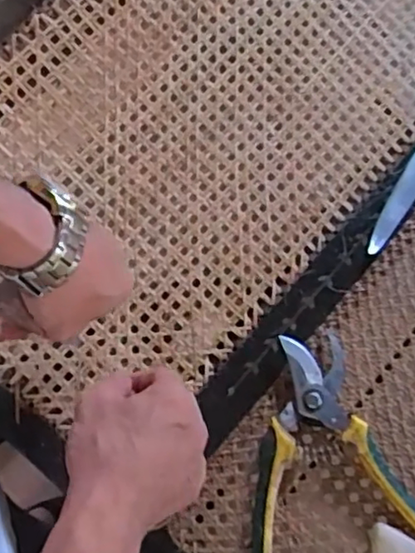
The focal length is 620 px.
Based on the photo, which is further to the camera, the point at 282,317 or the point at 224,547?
the point at 282,317

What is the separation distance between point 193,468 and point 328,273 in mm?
216

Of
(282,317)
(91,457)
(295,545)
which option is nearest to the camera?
(91,457)

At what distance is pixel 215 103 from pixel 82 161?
0.127 metres

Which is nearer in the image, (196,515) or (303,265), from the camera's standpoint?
(196,515)

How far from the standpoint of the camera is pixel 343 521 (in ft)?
1.549

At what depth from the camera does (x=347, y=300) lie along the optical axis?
0.533 m

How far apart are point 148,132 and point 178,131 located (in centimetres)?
2.5

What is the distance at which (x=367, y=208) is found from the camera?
56.4 cm

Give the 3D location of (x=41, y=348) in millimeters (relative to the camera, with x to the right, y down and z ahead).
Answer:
(-133, 57, 492)

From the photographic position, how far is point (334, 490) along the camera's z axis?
0.481m

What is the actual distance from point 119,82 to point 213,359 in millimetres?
242

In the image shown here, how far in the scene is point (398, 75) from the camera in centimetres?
58.1

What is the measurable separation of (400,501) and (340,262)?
0.196m

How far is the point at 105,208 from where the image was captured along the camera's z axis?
1.637 feet

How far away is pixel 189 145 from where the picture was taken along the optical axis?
1.711ft

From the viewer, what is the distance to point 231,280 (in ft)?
1.730

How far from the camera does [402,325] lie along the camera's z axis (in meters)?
0.522

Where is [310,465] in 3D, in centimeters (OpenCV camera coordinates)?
(7.8, 14.4, 48.2)

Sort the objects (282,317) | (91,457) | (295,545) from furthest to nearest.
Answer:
(282,317), (295,545), (91,457)

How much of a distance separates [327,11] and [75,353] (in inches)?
14.87

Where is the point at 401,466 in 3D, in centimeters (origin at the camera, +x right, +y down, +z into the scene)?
(14.7, 14.5, 48.5)

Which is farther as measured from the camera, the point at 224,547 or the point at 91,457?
the point at 224,547
